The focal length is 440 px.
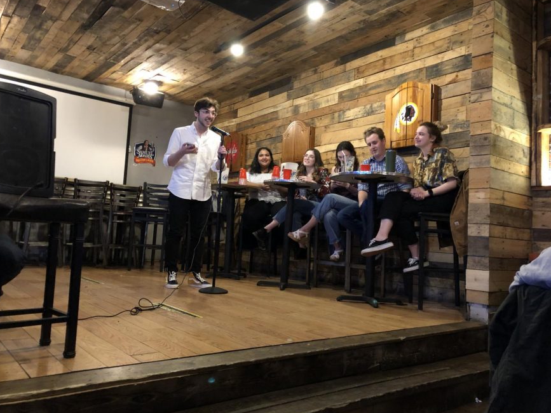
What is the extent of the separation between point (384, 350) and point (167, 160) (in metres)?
2.08

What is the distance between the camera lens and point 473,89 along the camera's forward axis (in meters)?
3.00

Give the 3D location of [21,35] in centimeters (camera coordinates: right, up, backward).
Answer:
(-278, 187, -484)

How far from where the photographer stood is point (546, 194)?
10.4 ft

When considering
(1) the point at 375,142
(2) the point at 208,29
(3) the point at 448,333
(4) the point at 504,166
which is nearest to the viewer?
(3) the point at 448,333

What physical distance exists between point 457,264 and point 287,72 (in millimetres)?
3225

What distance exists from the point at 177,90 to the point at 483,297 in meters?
5.08

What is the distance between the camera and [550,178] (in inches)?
126

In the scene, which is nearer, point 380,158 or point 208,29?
point 380,158

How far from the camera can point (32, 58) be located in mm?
5578

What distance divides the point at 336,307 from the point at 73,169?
15.8 feet

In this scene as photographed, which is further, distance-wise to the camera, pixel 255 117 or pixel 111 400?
pixel 255 117

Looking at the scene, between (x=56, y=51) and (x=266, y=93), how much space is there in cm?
257

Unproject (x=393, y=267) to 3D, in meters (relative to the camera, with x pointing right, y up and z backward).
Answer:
(0.92, -0.48, -3.48)

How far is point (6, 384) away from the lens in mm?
1213

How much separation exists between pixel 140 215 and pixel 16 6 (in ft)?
8.11

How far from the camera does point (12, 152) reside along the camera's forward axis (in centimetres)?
145

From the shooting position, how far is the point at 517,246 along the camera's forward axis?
307 cm

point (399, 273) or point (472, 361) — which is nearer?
point (472, 361)

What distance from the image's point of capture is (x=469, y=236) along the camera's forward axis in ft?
9.54

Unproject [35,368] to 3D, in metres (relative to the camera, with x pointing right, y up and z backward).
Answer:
(-0.75, -0.50, -1.38)

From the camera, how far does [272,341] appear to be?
6.13 feet

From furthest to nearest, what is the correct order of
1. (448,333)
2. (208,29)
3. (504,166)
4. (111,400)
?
(208,29) > (504,166) > (448,333) > (111,400)
